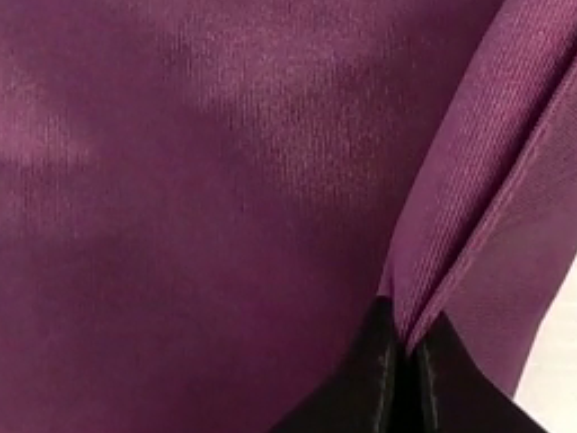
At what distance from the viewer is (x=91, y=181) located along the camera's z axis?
0.566 ft

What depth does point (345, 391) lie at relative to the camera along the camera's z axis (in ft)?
0.343

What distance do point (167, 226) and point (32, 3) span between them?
4.6cm

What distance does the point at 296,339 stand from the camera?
0.583 feet

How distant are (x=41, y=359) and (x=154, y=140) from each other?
0.049m

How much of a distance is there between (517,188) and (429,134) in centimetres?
4.0

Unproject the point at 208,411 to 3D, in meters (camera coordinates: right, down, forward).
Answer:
(-0.016, 0.039, 0.183)

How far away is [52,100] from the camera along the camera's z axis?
0.555ft

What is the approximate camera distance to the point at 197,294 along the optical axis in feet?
0.579

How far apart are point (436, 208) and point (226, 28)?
2.27 inches

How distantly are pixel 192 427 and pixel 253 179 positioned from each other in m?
0.053

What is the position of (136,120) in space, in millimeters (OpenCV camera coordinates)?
(-27, -18, 169)

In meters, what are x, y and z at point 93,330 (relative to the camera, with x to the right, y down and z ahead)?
(-0.037, 0.022, 0.180)

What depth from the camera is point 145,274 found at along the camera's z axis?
176 mm

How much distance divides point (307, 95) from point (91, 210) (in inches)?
1.82

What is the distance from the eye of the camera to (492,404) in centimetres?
9.8

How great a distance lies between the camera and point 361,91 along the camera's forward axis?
0.165 meters

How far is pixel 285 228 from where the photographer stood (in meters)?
0.172
